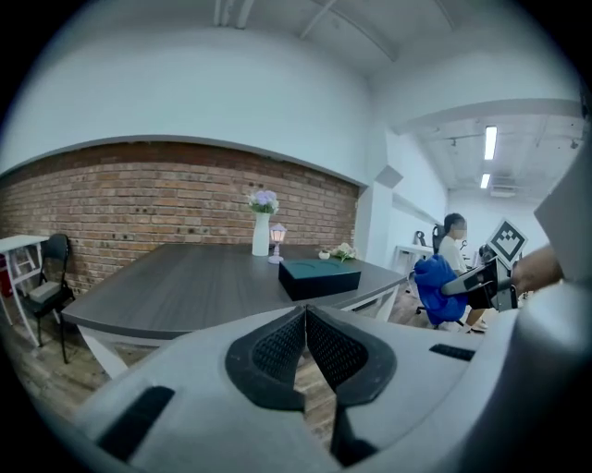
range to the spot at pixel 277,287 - 40.8 cm
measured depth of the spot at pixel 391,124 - 112.8 cm
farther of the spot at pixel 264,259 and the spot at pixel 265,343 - the spot at pixel 264,259
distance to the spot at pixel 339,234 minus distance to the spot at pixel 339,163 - 27.8 cm
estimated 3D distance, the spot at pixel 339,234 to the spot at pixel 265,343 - 140.2 cm
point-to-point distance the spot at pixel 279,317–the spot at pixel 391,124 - 198.3 cm
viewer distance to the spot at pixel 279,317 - 8.3 cm
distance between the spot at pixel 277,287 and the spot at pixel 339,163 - 114.9 cm
